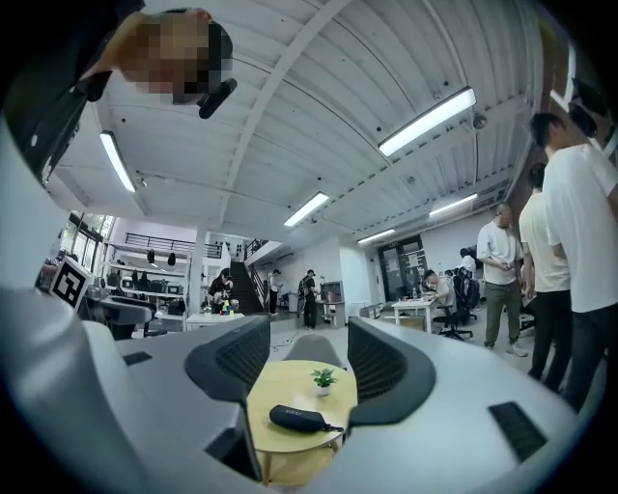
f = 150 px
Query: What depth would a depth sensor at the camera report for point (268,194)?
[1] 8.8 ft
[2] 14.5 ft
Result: 1
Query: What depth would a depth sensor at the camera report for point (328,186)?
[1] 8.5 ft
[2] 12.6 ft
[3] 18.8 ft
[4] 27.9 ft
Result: 1
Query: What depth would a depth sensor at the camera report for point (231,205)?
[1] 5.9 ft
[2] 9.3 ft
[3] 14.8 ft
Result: 2
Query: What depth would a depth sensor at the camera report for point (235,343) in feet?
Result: 0.2 ft
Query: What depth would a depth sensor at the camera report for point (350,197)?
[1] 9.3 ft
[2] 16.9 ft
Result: 1
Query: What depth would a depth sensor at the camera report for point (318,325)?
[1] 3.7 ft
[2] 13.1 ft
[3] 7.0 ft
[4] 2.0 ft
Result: 2
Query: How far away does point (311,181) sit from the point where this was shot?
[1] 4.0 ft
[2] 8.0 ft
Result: 2
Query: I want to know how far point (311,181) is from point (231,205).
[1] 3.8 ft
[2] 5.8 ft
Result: 2
